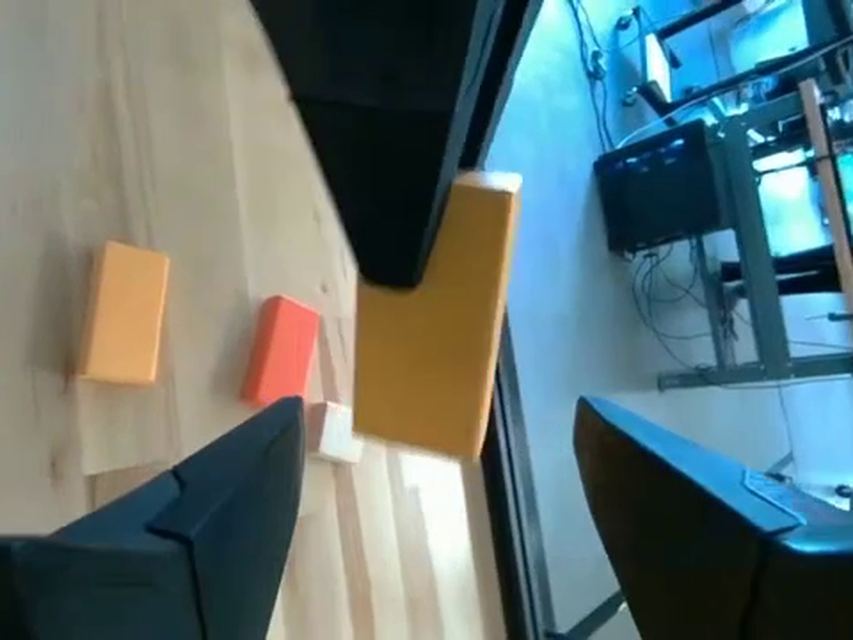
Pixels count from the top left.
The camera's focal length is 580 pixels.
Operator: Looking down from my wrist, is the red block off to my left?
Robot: yes
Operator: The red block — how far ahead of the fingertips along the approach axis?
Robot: The forward offset of the red block from the gripper's fingertips along the gripper's pointing direction is 18.0 centimeters.
